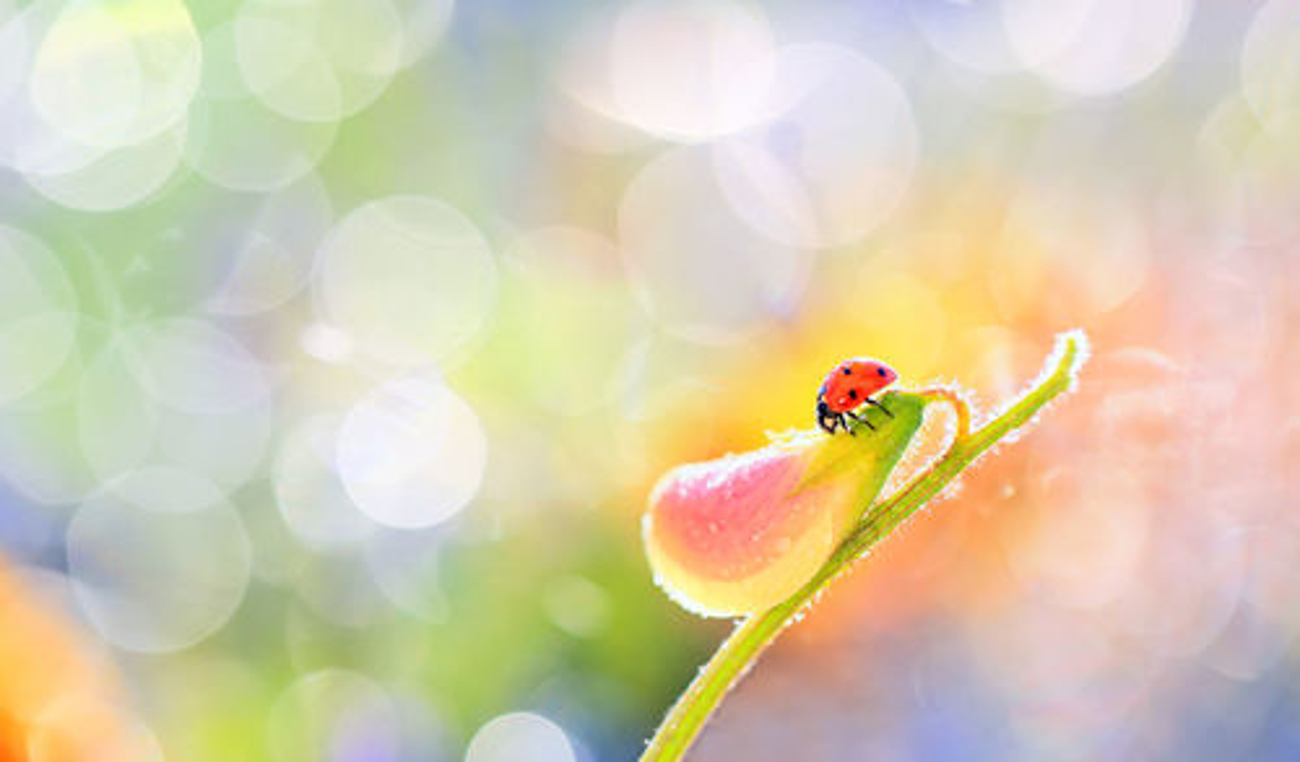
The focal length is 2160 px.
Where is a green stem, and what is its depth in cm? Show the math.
Position in the image: (851, 552)
Edge pixels: (643, 755), (1085, 339)
Size in the image = sqrt((1085 - 643)^2 + (755 - 339)^2) = 607 px
Physical size ≈ 4.0 cm
Depth = focal length * physical size / size in the image = 2160 * 4.0 / 607 = 14.2 cm
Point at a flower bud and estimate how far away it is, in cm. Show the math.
Position in the image: (770, 511)
Edge pixels: (656, 578), (924, 404)
Size in the image = sqrt((924 - 656)^2 + (578 - 404)^2) = 320 px
Physical size ≈ 2.2 cm
Depth = focal length * physical size / size in the image = 2160 * 2.2 / 320 = 14.8 cm
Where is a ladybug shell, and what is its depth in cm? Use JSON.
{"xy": [854, 383], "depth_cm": 16.5}
